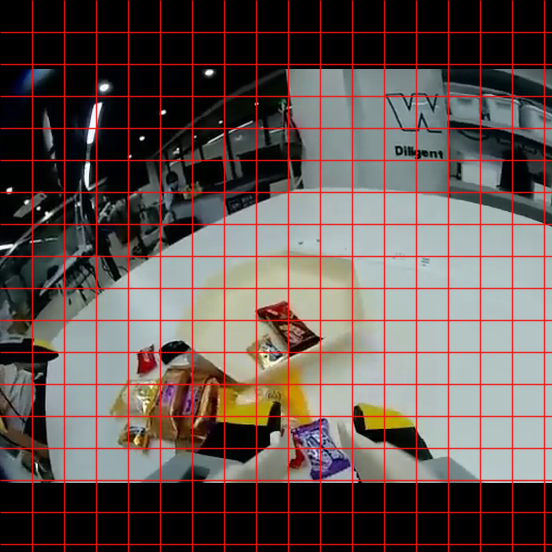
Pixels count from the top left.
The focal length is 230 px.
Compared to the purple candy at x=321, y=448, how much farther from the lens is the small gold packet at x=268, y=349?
9 cm
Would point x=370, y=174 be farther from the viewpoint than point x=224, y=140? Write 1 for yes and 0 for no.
0
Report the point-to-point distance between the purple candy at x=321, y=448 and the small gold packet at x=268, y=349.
11 cm
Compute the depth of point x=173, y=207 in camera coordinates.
268 cm
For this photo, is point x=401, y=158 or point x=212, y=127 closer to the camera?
Point x=401, y=158
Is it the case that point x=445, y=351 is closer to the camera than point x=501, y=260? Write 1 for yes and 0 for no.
1
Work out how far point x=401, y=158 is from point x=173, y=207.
272 cm
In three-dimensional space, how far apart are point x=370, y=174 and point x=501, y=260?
235 cm
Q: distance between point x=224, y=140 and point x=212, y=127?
48 cm
